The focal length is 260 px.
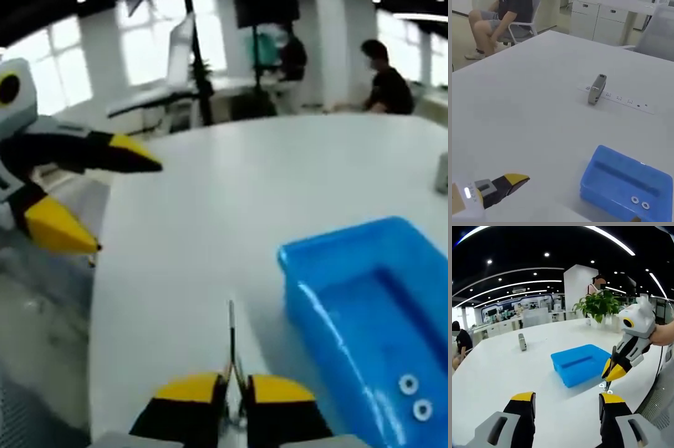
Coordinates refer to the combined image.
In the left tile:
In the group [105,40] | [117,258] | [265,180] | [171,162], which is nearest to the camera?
[117,258]

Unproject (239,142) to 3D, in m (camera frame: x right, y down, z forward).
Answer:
(0.033, -0.179, 0.560)

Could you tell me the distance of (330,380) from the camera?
0.425 feet

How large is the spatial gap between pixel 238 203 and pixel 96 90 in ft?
14.32

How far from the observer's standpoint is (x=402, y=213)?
0.937ft

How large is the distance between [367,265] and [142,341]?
0.20m

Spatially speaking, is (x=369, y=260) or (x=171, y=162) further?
(x=171, y=162)

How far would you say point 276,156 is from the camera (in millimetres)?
471

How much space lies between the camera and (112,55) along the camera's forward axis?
326.7 cm

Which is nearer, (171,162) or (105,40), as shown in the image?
(171,162)

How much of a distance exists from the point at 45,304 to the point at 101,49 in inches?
176.98

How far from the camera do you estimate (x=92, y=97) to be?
11.689 feet

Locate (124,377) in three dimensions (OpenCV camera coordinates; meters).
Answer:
(-0.073, 0.110, 0.158)

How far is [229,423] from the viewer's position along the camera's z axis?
0.13 meters

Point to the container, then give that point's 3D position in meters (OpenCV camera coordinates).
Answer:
(396, 330), at (0.132, 0.079, 0.158)

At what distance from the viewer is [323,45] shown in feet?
10.43

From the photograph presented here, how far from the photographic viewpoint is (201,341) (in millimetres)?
181

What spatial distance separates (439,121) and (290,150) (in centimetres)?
309.3
